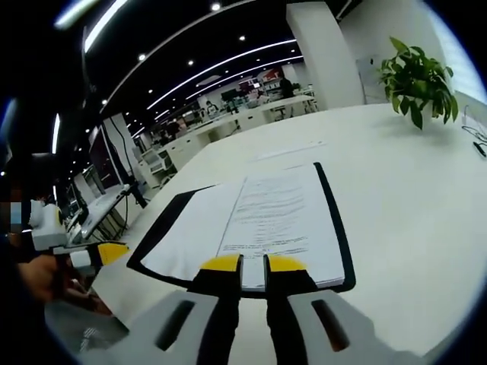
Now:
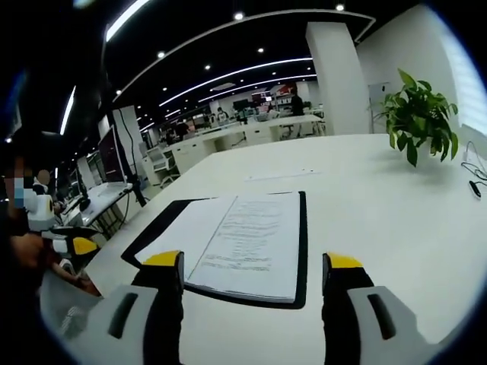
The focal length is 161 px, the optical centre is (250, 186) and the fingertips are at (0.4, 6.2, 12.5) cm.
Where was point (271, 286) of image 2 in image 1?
[315, 268]
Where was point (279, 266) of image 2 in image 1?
[318, 244]
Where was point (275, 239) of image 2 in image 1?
[302, 214]
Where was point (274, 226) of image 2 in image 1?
[297, 201]
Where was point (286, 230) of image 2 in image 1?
[312, 204]
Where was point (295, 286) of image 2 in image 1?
[342, 263]
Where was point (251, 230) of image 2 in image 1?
[272, 209]
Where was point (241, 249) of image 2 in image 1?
[265, 232]
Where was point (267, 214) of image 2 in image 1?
[285, 189]
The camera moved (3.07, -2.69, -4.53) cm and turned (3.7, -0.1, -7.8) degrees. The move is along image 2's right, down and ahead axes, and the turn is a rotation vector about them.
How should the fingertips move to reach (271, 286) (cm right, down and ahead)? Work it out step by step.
Match in image 1: (315, 268)
Lens distortion: too large to triangulate
Depth by eye ≈ 20.1 cm
Right of the camera ≈ 3.1 cm
Down from the camera ≈ 14.6 cm
Offset = (right, down, depth) - fingertips = (3.1, 14.6, 20.1) - (0.4, 6.2, 12.5) = (2.7, 8.4, 7.6) cm
If I closed now, would that point be between the fingertips? no
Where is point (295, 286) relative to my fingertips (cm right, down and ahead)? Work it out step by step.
Match in image 1: (342, 263)
Lens distortion: too large to triangulate
Depth by eye ≈ 19.1 cm
Right of the camera ≈ 6.5 cm
Down from the camera ≈ 14.3 cm
Offset = (right, down, depth) - fingertips = (6.5, 14.3, 19.1) - (0.4, 6.2, 12.5) = (6.1, 8.1, 6.6) cm
If I closed now, would that point be between the fingertips? no
